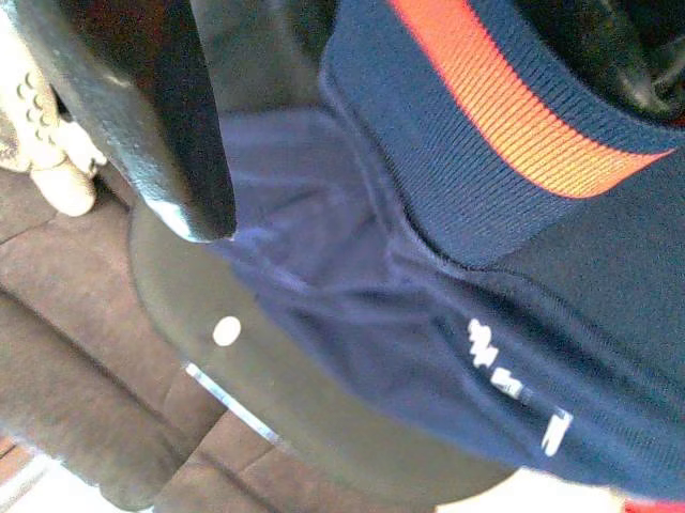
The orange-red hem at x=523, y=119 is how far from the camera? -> 66 millimeters
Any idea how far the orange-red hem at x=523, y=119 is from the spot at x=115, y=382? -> 971 millimeters
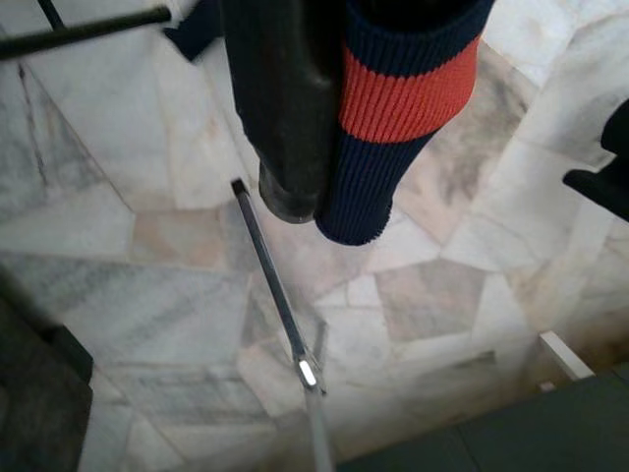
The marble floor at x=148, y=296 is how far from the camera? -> 864 millimeters
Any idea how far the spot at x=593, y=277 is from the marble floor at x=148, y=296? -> 1150 millimeters
